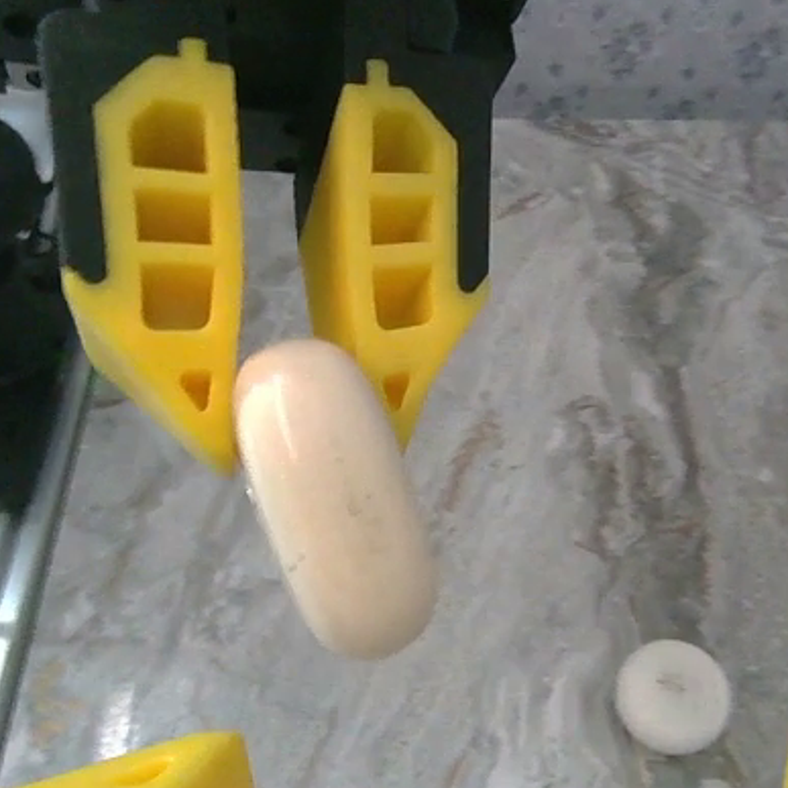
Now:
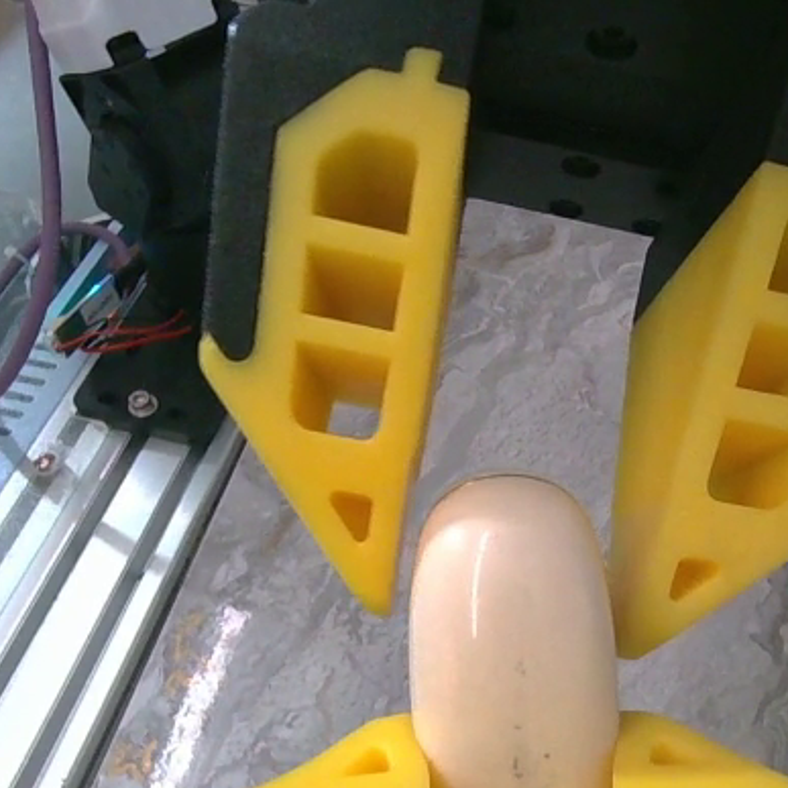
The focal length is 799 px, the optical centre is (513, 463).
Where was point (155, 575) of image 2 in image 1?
[1, 639]
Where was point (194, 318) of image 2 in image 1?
out of view
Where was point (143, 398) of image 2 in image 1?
out of view
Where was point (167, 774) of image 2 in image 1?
out of view
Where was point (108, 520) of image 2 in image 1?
out of view
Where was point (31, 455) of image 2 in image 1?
out of view
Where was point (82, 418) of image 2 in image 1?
out of view
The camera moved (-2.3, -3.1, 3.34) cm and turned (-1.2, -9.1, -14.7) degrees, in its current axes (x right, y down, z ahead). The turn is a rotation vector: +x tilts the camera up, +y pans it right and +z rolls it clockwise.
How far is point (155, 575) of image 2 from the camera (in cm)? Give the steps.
Match in image 1: (1, 639)
Lens distortion: small
Without the rotation = (1, 639) rotated by (1.2, 9.1, 14.7) degrees = (142, 499)
Disparity in y = 499 − 575 = -76 px
Pixels from centre = 499 − 463 = 36 px
Depth = (focal length × move down − pixels from centre × move ahead) / disparity = (799 × (-3.1) − 36 × 3.34) / (-76) = (-2476.9 − 120.24) / (-76) = -2597.14 / (-76) = 34.2 cm
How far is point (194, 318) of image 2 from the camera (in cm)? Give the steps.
Match in image 1: out of view, so can't triangulate
Depth ≈ 41.0 cm
